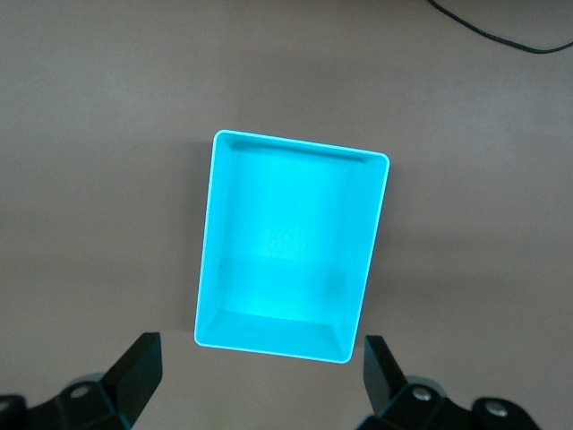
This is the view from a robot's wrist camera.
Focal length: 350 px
Euclidean distance to the turquoise bin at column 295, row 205 from fingertips (centimeters): 42
